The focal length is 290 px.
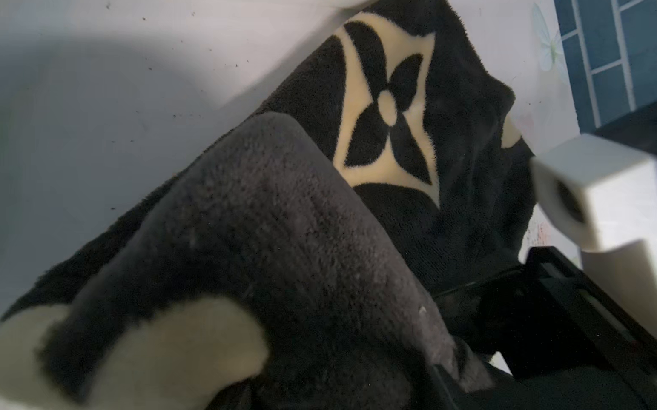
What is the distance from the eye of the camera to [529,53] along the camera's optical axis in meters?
0.331

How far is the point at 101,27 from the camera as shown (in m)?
0.132

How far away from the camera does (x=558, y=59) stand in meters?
0.371

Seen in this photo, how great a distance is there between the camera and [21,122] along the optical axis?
120mm

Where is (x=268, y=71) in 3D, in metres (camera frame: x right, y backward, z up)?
(-0.034, -0.167, 0.073)

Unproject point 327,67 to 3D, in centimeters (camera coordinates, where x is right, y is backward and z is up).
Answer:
(0.0, -15.9, 7.2)

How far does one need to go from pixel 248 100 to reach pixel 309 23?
65 millimetres

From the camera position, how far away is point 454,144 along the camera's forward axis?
0.684ft

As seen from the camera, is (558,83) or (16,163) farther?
(558,83)

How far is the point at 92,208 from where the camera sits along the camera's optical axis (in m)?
0.130

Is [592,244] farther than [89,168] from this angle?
No

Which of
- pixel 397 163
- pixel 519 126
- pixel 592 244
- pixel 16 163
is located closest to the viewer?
pixel 592 244

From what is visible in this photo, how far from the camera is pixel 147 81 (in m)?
0.140

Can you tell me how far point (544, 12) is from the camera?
0.356 metres

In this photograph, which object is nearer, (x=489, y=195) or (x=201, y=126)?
(x=201, y=126)

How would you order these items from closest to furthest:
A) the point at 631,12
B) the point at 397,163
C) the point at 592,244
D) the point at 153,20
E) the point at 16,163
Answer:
the point at 592,244, the point at 16,163, the point at 153,20, the point at 397,163, the point at 631,12

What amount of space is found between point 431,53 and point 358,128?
87mm

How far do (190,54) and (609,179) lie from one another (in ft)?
0.588

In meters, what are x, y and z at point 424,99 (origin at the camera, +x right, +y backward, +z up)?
(0.070, -0.202, 0.071)

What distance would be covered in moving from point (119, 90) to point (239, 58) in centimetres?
5.9

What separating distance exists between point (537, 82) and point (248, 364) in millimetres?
424

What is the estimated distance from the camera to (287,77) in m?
0.172

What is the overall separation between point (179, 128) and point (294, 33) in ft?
0.284
